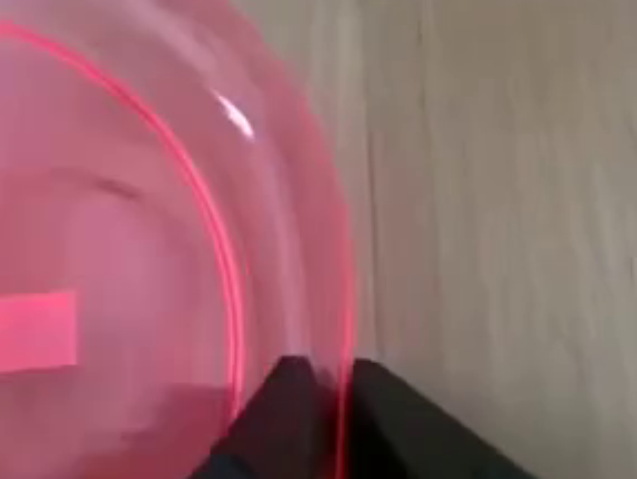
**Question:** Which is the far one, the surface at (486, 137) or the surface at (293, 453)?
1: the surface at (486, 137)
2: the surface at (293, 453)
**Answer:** 1

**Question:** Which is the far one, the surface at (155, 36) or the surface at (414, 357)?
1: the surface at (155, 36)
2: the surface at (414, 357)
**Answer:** 1

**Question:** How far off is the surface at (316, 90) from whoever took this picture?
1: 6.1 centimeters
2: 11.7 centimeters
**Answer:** 2

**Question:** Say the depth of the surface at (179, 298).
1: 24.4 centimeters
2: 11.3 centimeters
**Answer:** 2

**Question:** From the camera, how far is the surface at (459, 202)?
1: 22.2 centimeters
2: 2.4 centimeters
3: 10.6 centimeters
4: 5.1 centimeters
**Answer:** 3

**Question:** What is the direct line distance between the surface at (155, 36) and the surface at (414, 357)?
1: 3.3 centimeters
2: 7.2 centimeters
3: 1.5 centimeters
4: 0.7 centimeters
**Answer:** 2

